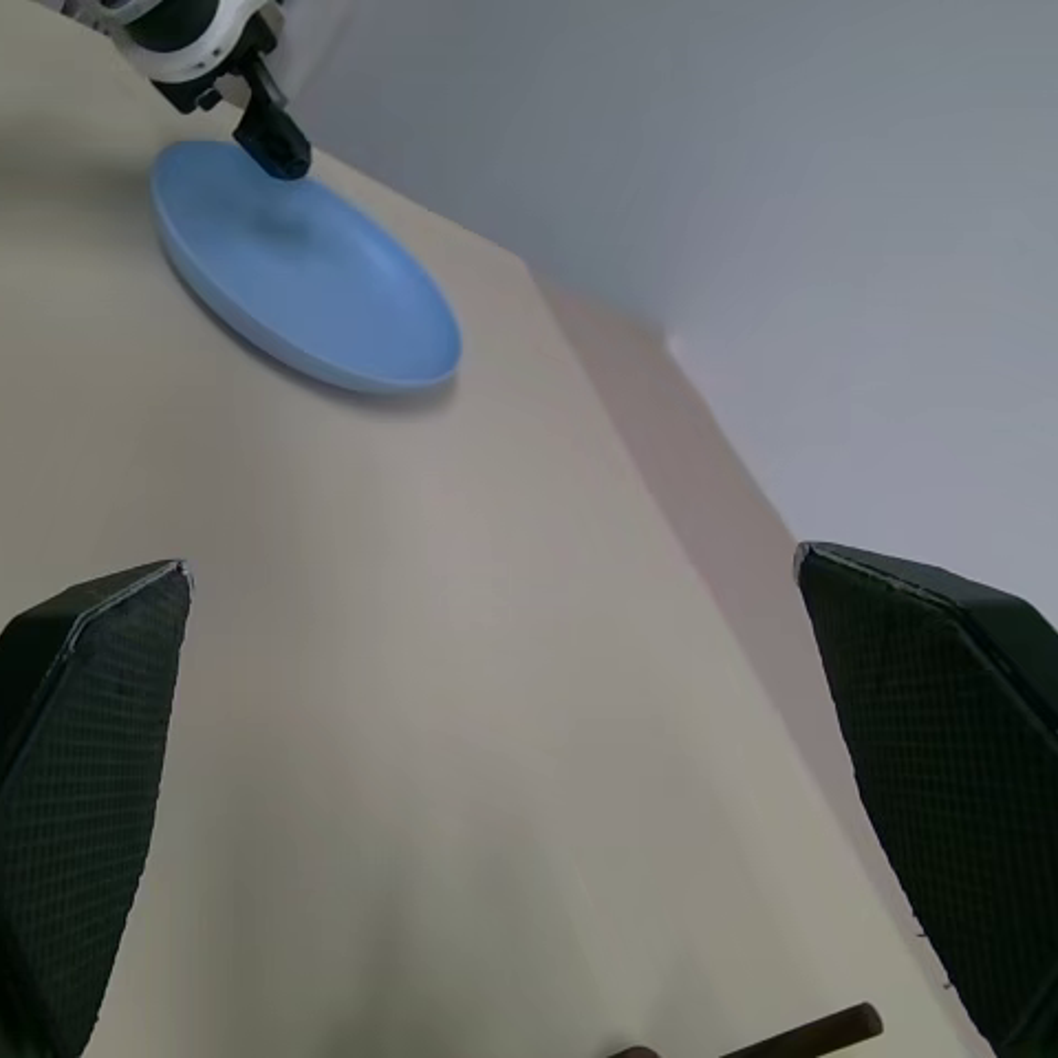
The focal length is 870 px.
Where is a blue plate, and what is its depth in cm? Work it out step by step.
Location: (287, 263)
Edges: (155, 169), (447, 378)
Size in pixels = sqrt((447 - 155)**2 + (378 - 169)**2) = 359 px
Physical size ~ 18.4 cm
Distance = focal length * physical size / size in pixels = 870 * 18.4 / 359 = 44.6 cm
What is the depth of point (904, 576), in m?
0.081
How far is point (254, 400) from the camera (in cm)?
39.4
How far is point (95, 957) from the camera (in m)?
0.073
